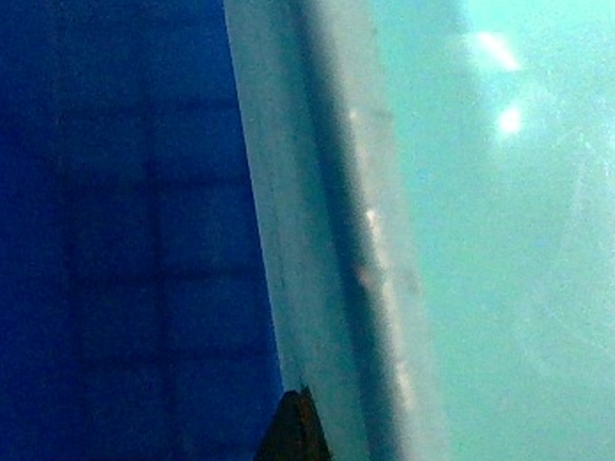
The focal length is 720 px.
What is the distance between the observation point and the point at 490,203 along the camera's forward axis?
156 mm

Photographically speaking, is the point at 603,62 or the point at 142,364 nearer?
the point at 603,62

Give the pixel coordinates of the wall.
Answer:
[314, 178]

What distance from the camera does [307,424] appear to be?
9.0cm

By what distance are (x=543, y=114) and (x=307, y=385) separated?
3.70 inches

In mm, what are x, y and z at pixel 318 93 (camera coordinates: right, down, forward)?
(1, -12, 63)

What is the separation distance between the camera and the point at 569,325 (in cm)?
15.5

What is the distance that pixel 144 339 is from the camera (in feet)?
0.743

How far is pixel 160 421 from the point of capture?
8.77 inches

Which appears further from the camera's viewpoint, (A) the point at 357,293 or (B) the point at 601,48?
(B) the point at 601,48

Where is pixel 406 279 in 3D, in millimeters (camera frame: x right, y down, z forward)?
(8, 4, 62)

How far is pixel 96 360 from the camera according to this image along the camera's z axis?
224mm

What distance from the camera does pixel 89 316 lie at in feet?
0.740

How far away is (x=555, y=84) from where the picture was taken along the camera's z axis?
163 millimetres

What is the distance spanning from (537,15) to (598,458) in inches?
3.78

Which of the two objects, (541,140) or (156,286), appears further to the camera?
(156,286)

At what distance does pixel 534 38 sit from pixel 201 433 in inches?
5.77

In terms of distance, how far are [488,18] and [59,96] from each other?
0.140 metres
